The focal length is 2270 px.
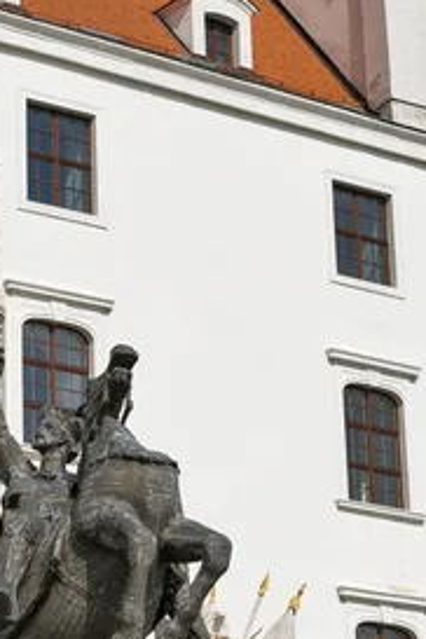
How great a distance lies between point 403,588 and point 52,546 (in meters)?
21.1

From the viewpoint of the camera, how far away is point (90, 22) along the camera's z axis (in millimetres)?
31812

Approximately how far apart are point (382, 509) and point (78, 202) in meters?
5.83

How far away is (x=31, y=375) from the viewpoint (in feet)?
94.2

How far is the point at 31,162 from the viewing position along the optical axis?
1174 inches

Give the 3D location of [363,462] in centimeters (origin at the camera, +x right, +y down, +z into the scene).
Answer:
(206, 195, 3126)

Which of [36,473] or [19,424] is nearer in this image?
[36,473]

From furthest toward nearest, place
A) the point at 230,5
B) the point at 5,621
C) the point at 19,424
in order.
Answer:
the point at 230,5
the point at 19,424
the point at 5,621

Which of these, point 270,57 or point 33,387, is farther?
point 270,57

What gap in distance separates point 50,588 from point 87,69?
21421 mm

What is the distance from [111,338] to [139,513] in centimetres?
1958

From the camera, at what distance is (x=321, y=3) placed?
35830 mm

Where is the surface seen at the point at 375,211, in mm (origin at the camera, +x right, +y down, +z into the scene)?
(2357, -1561, 32977)

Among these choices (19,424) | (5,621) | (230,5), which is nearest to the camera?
(5,621)

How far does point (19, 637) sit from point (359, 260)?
22975 mm

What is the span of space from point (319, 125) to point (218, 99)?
1.69 m

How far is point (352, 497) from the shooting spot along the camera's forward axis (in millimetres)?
30802

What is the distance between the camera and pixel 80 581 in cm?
980

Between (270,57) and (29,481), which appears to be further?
(270,57)

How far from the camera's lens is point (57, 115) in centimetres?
3039

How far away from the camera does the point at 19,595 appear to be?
9.80 meters

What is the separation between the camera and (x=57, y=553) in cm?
984

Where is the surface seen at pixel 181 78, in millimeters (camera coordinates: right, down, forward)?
(-438, -3355, 31534)
